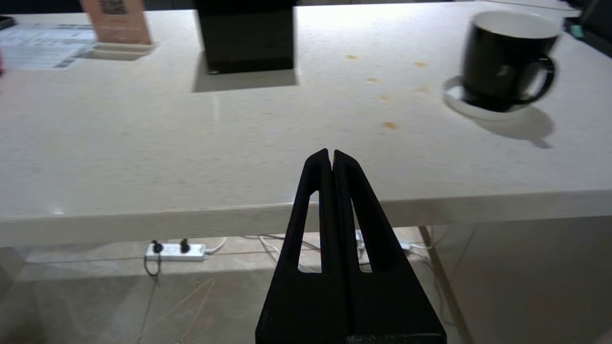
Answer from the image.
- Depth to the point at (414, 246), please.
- roughly 133.9 cm
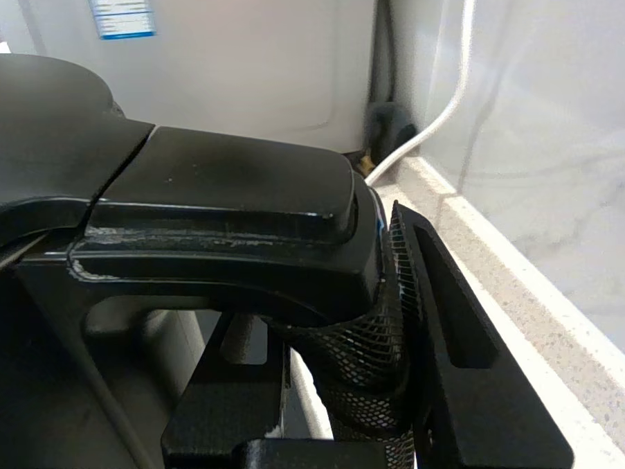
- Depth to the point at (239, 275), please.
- roughly 6.9 cm
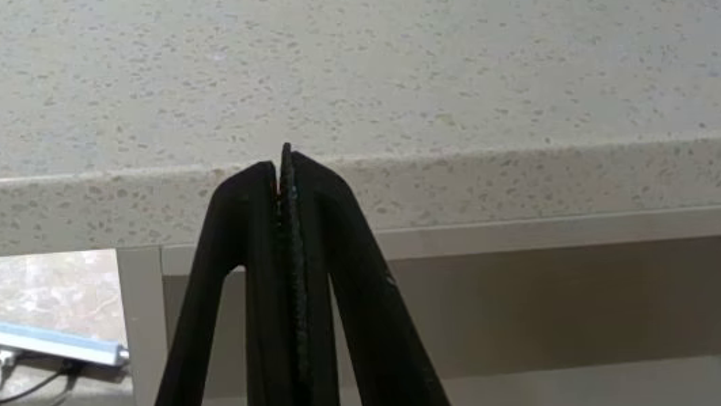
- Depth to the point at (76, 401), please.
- roughly 124.0 cm
